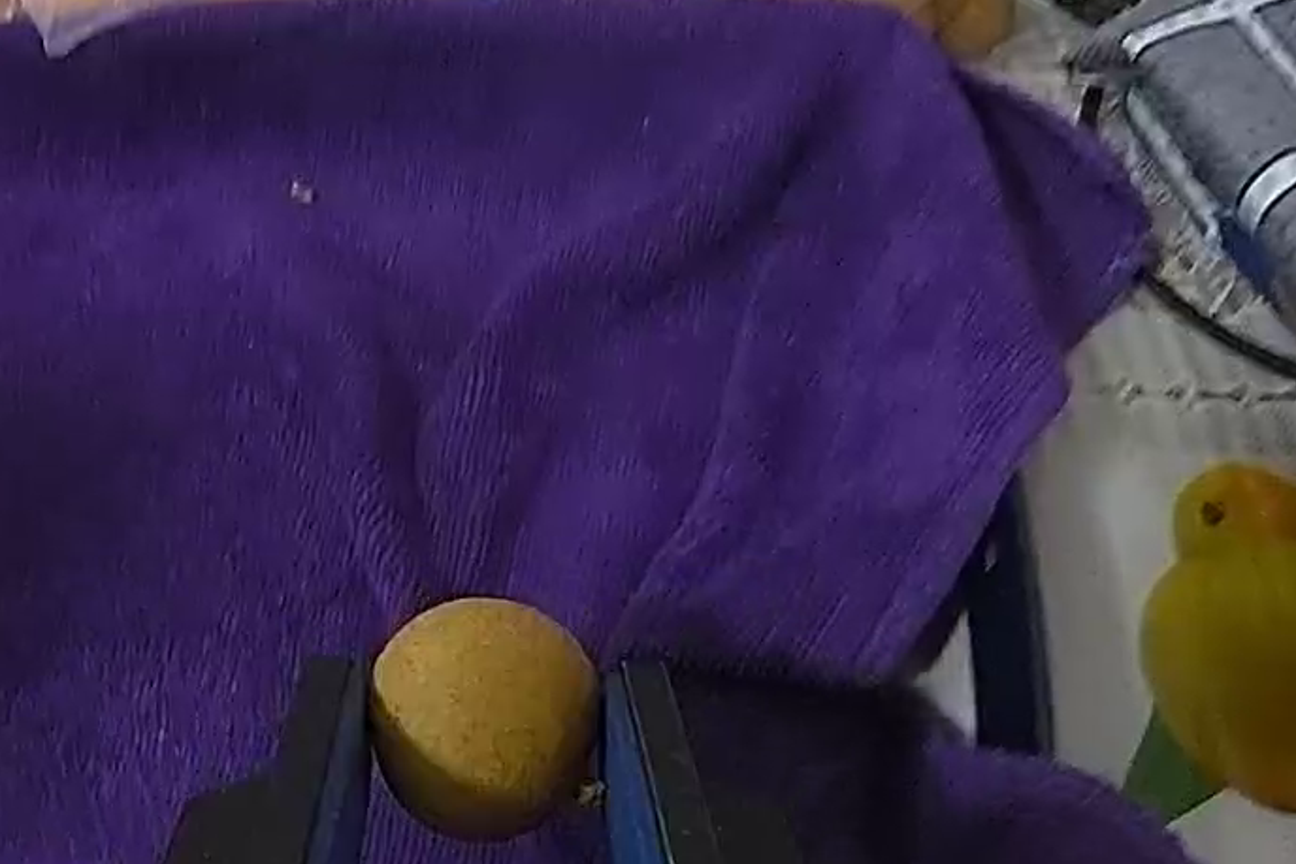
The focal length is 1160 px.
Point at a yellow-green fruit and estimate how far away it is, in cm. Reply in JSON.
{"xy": [485, 688], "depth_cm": 11.2}
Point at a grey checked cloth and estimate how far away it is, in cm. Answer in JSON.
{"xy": [1291, 85], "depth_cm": 17.5}
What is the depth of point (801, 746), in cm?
14.0
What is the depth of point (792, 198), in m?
0.199
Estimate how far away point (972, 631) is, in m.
0.138
